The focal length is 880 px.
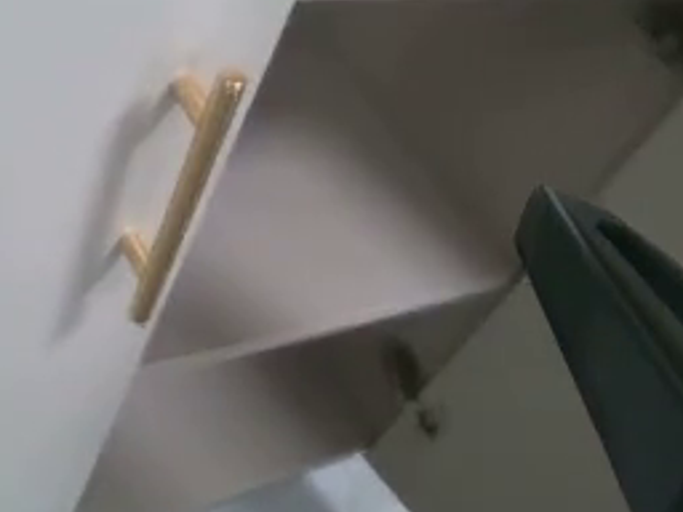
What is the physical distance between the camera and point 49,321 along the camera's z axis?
15.49 inches

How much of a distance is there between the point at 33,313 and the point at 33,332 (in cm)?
1.7

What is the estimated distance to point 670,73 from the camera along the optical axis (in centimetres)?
62.9

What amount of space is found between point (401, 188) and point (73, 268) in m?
0.436

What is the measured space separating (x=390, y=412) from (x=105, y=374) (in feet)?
1.505

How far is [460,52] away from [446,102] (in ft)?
0.149

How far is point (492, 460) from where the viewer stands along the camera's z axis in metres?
0.822

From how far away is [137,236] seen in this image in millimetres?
385

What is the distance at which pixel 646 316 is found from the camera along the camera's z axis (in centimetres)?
10.8

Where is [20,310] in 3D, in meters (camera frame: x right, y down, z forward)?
(-0.145, 0.025, 0.373)

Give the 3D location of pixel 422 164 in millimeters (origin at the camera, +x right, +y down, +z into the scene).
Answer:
(67, -83, 808)

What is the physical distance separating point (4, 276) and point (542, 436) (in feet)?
1.789

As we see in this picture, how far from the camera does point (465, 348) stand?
31.58 inches

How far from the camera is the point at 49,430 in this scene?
48.7 cm

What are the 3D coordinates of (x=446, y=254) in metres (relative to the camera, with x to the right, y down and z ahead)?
(0.080, -0.002, 0.737)

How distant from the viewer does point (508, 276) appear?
2.461 feet

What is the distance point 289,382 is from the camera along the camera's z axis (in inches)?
35.74
